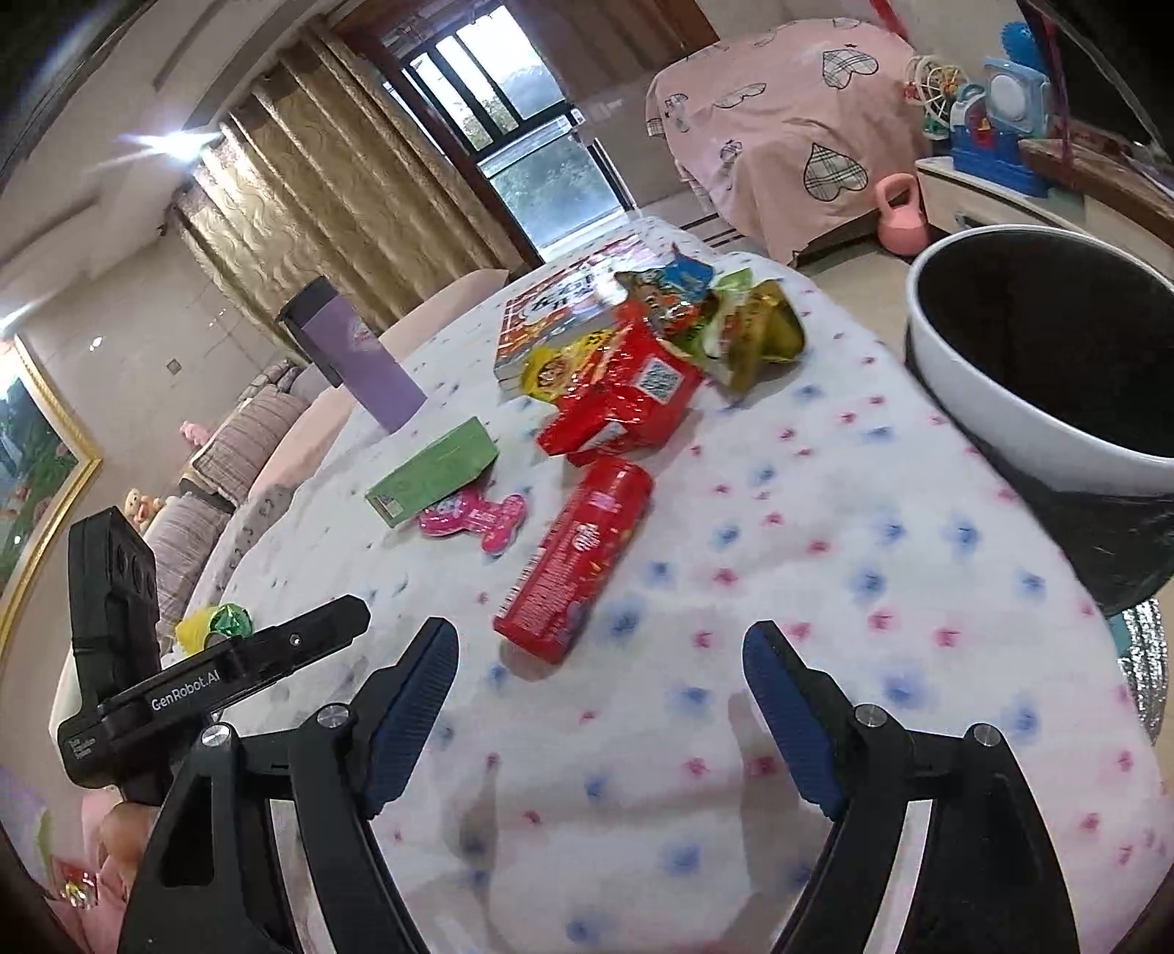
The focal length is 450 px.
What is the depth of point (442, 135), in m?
1.59
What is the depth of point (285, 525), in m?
0.50
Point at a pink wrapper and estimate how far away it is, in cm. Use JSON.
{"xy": [478, 518], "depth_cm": 26.2}
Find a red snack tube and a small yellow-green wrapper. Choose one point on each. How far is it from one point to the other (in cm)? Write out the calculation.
Red snack tube: pixel (577, 551), depth ≈ 17.8 cm
Small yellow-green wrapper: pixel (217, 624), depth ≈ 34.3 cm
Gap across the image ≈ 41.4 cm
Depth gap = 34.3 - 17.8 = 16.5 cm
Distance = sqrt(gap across the image^2 + depth gap^2) = sqrt(41.4^2 + 16.5^2) = 44.6 cm
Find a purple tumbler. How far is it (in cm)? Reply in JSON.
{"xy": [353, 353], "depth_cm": 40.2}
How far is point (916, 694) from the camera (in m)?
0.10
